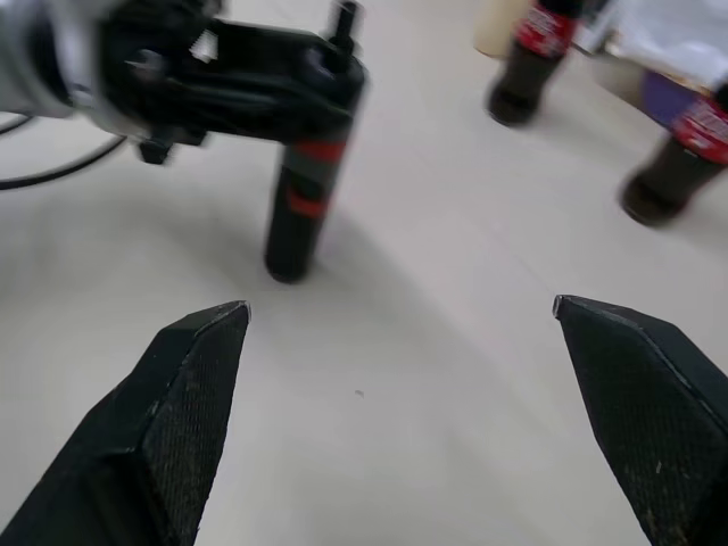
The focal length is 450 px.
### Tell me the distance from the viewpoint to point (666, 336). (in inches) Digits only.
2.8

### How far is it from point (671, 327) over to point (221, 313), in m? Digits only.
0.081

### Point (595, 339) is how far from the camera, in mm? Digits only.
87

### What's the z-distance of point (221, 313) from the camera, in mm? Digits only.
87

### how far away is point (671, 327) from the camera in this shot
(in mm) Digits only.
75

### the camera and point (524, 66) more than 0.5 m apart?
no

